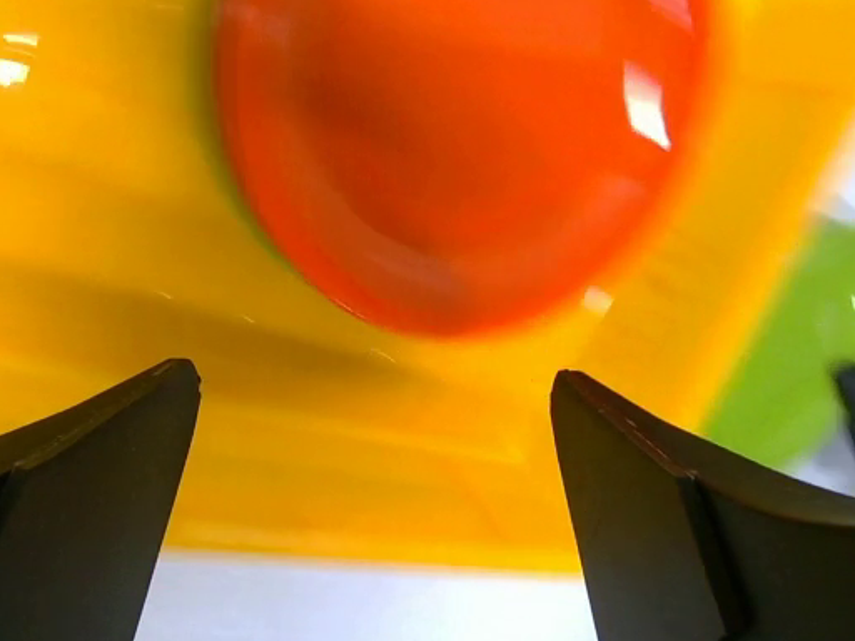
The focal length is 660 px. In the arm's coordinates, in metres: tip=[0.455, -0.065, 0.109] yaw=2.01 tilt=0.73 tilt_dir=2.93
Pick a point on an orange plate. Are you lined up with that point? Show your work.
Orange plate: at (465, 84)
Spot straight below the gripper: (263, 286)
Error right in the image ≈ 0.070 m
Error up in the image ≈ 0.064 m
Image right, in the arm's axes = (cos(yaw), sin(yaw)) = (cos(2.01), sin(2.01)) = (-0.425, 0.905)
Image up, in the arm's axes = (-sin(yaw), cos(yaw)) = (-0.905, -0.425)
Move = error right * image right + error up * image up = 0.070 * (-0.425, 0.905) + 0.064 * (-0.905, -0.425) = (-0.088, 0.036) m
New position = tip + move = (0.455, -0.065) + (-0.088, 0.036) = (0.367, -0.029) m
Distance to move = sqrt((-0.088)^2 + 0.036^2) = 0.095 m
Lined up (within 0.02 m)? 0.095 >= 0.02, so no
